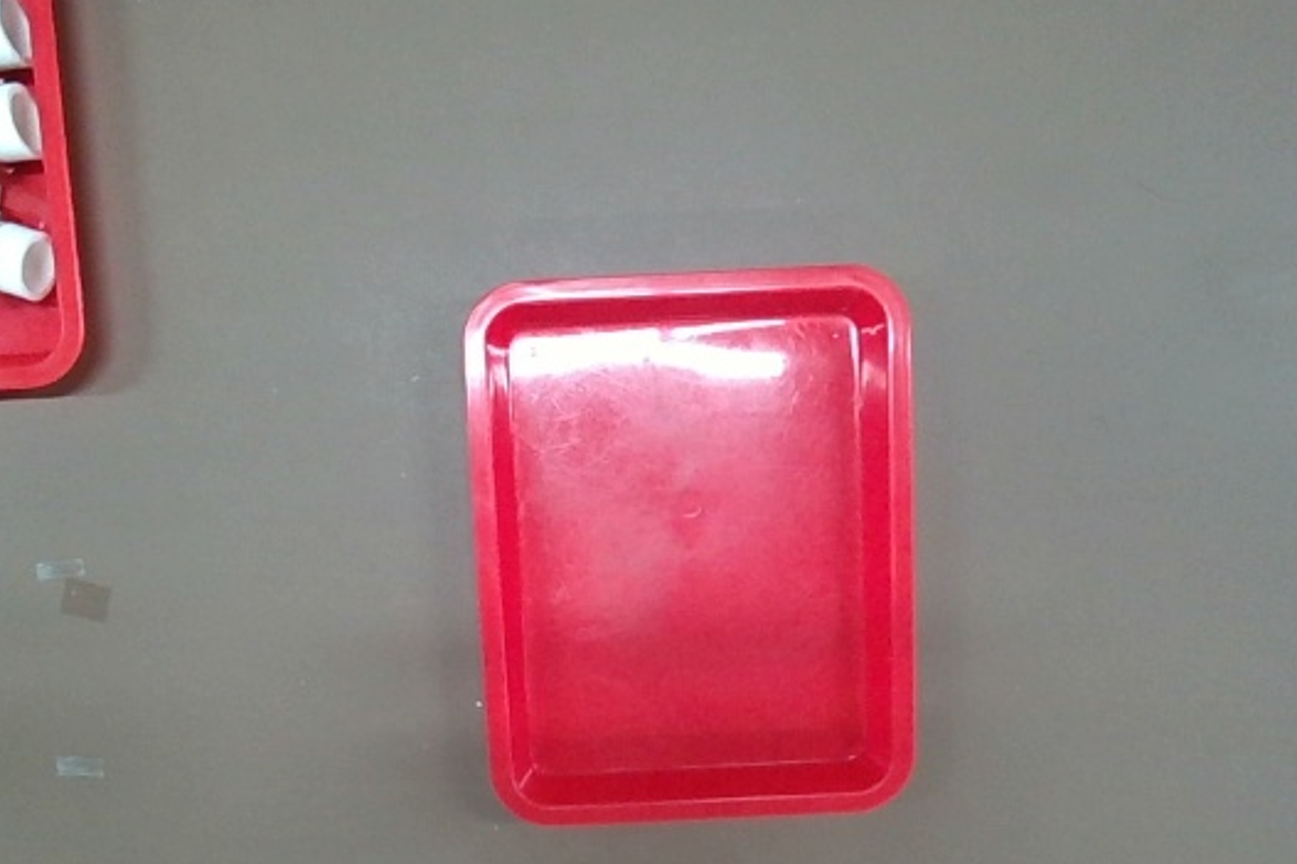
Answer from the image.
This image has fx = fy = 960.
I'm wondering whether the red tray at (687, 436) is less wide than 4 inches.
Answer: No.
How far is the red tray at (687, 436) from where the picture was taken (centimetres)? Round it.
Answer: About 60 centimetres.
